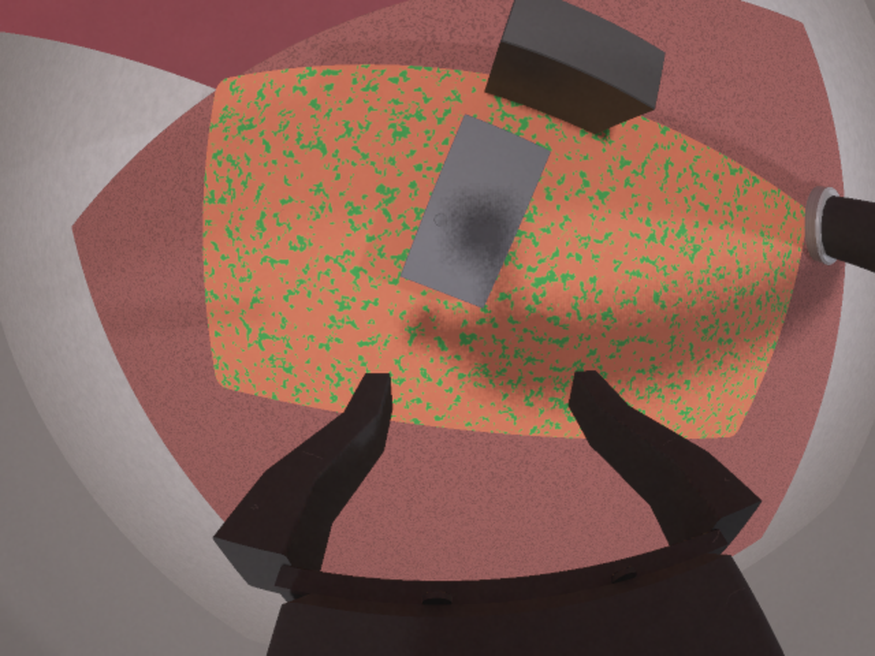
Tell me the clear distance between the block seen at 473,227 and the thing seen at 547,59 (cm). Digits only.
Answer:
2.7
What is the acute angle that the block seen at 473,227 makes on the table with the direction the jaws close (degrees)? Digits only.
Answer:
69
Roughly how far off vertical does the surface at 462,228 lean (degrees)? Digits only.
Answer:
90
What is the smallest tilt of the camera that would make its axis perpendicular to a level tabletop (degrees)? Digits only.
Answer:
20
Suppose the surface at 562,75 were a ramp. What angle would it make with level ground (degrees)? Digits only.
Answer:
90
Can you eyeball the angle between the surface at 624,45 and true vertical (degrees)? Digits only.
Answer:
90
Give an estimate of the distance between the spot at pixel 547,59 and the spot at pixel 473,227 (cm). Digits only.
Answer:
11.2
